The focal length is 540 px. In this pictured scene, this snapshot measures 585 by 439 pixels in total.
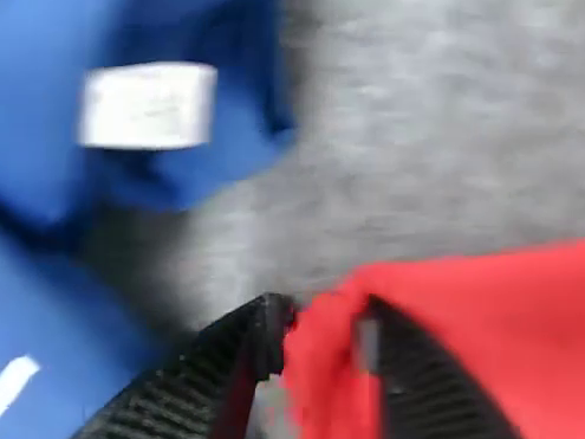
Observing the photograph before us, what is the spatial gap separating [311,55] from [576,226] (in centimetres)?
6.3

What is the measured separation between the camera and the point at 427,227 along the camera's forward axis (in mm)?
111

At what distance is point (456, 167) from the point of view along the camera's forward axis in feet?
0.35

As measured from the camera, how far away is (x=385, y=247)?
11.3 centimetres

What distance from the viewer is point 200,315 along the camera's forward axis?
0.12 metres

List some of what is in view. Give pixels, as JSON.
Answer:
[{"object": "red shirt", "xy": [548, 348]}, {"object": "blue shirt", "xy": [52, 28]}]

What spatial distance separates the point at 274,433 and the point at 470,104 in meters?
0.09

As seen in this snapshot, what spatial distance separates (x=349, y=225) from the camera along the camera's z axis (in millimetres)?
113

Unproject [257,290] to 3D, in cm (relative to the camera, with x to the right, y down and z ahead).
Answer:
(-0.8, 1.6, 11.9)

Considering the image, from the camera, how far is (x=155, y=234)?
4.59 inches

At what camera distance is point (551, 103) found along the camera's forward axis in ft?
0.34

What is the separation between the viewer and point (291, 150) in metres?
0.11

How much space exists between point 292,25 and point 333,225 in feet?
0.13

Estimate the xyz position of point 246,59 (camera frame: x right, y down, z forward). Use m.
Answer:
(-0.009, -0.030, 0.102)
